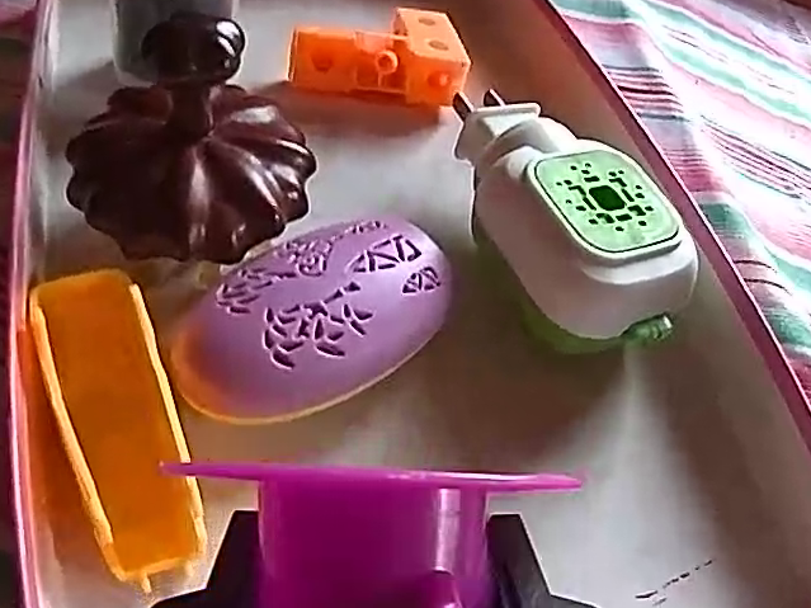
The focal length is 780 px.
Question: Making a collage where they overlap and the real depth order is kept, which of the brown fluted lid or the purple flanged cup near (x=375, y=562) goes in front?
Answer: The purple flanged cup.

Question: Suppose a lens blur is added that grows stronger with distance from the camera. Which of the brown fluted lid or the purple flanged cup would be less blurred?
Answer: The purple flanged cup.

Question: With the camera held level facing south, which way from centre lies the brown fluted lid, east or west?
Answer: East.

Question: If the items were listed from top to bottom as they appear in the image, would the purple flanged cup come after the brown fluted lid?
Answer: Yes.

Question: Looking at a transparency of this image from the side where it reads correctly, is the brown fluted lid to the right or left?
Answer: Left.

